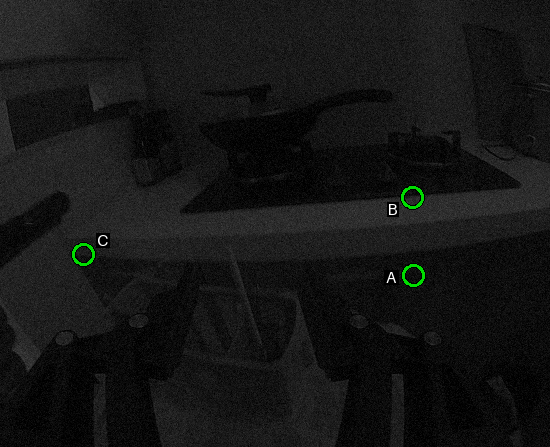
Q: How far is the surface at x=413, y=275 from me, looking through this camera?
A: 39.5 cm
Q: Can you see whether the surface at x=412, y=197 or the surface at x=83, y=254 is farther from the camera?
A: the surface at x=83, y=254
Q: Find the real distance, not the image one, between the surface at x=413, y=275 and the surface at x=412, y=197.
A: 13.4 cm
